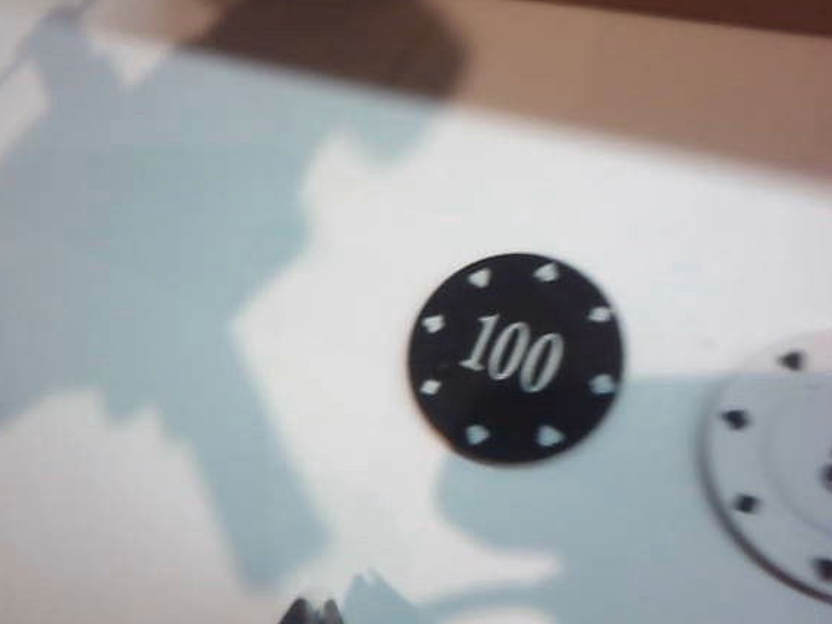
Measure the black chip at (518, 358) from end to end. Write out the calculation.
Real size ~ 3.8 cm
Edge pixels: (410, 358), (621, 358)
Size in the image = 621 - 410 = 211 px
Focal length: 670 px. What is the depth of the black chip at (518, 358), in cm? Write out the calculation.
Distance = focal length * real size / size in the image = 670 * 3.8 / 211 = 12.1 cm
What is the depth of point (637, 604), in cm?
10.2
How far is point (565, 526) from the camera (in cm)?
10.9
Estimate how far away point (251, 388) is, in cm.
14.1
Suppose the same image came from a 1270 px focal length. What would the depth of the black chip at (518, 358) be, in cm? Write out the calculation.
Distance = focal length * real size / size in the image = 1270 * 3.8 / 211 = 22.9 cm
